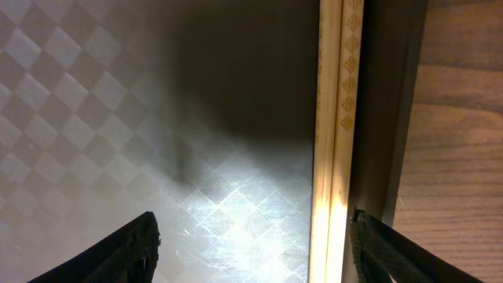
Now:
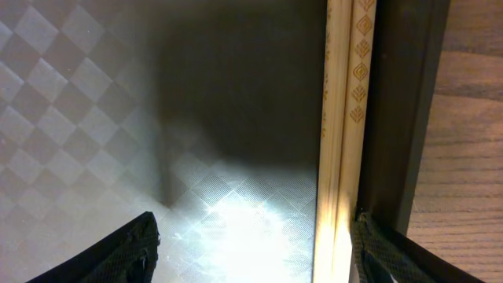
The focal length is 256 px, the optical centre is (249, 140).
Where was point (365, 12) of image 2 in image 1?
[352, 33]
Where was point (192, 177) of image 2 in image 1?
[200, 177]
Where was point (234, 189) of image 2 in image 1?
[237, 189]
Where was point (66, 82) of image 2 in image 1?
[87, 93]
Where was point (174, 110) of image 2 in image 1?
[183, 118]
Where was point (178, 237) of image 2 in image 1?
[186, 232]
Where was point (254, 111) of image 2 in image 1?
[255, 118]
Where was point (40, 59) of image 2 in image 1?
[65, 73]
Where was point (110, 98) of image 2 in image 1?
[126, 107]
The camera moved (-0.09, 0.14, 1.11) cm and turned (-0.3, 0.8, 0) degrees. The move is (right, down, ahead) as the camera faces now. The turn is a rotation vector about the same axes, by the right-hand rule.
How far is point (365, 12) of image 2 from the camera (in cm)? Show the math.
In image 1: (352, 33)
Lens distortion: small
With the camera's turn undone = (352, 33) rotated by (0.3, -0.8, 0) degrees = (348, 32)
Parallax in y = 32 − 12 = 20 px
Pixels from centre = 32 − 140 = -108 px
Depth = (focal length × move down − pixels from centre × move ahead) ÷ parallax = (256 × 0.14 − (-108) × 1.11) ÷ 20 = (35.84 − (-119.88)) ÷ 20 = 155.72 ÷ 20 = 7.8 cm
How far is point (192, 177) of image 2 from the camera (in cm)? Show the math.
In image 1: (200, 177)
Lens distortion: small
With the camera's turn undone = (200, 177) rotated by (0.3, -0.8, 0) degrees = (196, 176)
Parallax in x = 196 − 192 = 4 px, too small to triangulate
Estimated depth ≈ 10.6 cm
